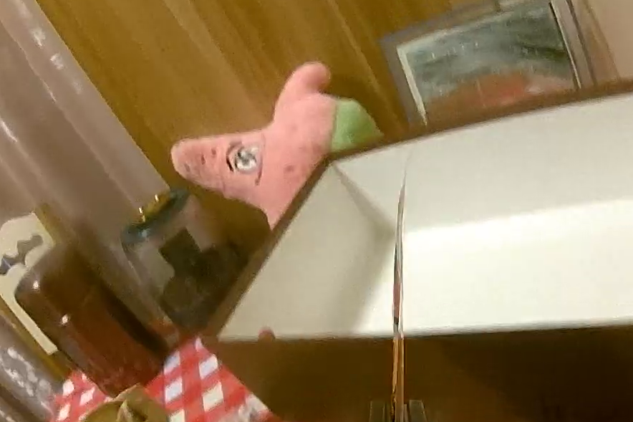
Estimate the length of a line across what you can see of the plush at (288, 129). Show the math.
Actual size: about 17.3 cm
Opposite edges: (216, 191), (330, 95)
Size in pixels = sqrt((330 - 216)^2 + (191 - 95)^2) = 149 px
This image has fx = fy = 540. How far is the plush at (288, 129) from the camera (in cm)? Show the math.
Depth = focal length * actual size / size in pixels = 540 * 17.3 / 149 = 62.7 cm
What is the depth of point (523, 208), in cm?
49.1
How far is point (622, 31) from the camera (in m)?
0.460
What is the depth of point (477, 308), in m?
0.443
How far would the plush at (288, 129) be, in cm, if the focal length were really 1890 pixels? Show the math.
Depth = focal length * actual size / size in pixels = 1890 * 17.3 / 149 = 219.4 cm
